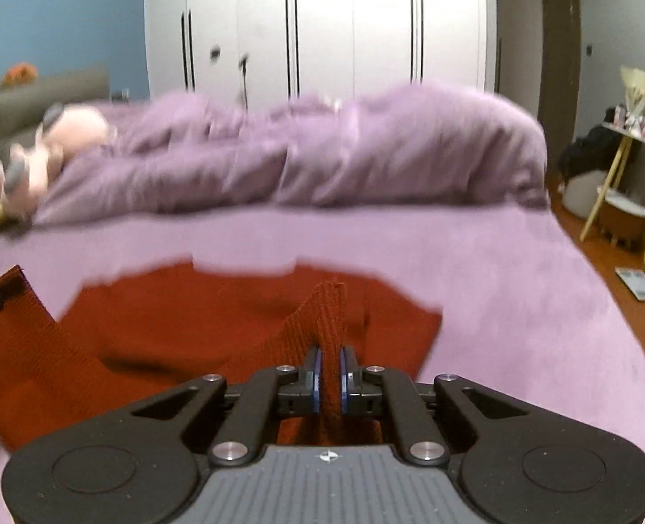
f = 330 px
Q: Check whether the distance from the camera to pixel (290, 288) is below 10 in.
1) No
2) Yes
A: 1
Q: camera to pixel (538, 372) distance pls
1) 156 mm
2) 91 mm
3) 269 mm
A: 3
